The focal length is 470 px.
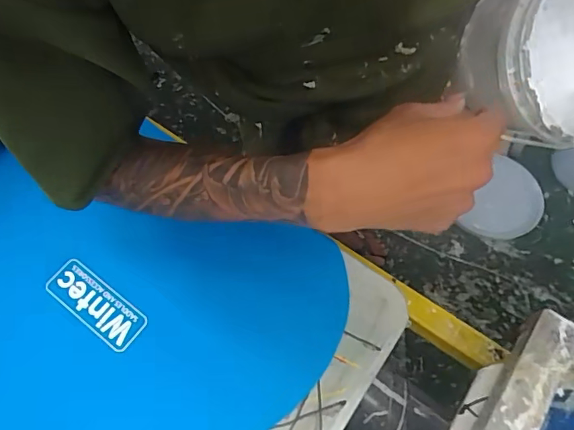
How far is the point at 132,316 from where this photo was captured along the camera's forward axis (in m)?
0.526

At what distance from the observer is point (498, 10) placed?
0.626 m

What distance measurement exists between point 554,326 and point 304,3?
43.1 centimetres

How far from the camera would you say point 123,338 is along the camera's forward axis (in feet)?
1.687

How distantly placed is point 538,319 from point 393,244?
3.269 feet

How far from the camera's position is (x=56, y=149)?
0.331 meters

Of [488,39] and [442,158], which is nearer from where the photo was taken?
[442,158]

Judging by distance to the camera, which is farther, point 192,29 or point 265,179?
point 265,179

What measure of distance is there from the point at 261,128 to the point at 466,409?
0.382 meters

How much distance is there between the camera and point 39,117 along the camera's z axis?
312 mm

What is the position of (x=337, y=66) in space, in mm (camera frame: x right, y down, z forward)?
(44, -142, 462)

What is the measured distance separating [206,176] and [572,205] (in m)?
1.641

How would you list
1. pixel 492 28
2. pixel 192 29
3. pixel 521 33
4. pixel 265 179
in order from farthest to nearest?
1. pixel 492 28
2. pixel 521 33
3. pixel 265 179
4. pixel 192 29

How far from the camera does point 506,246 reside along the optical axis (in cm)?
157.8

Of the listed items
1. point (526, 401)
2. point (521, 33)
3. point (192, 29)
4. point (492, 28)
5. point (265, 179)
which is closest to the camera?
point (192, 29)

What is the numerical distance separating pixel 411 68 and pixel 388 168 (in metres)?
0.174

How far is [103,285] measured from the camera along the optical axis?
544mm

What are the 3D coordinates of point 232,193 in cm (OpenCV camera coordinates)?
(-4.4, -1.7, 36.4)

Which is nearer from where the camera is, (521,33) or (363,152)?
(363,152)

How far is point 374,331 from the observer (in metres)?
0.554

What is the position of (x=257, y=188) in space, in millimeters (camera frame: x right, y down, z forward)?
(-24, -20, 354)

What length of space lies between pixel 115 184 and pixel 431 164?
249 millimetres

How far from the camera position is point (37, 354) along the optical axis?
0.724 metres
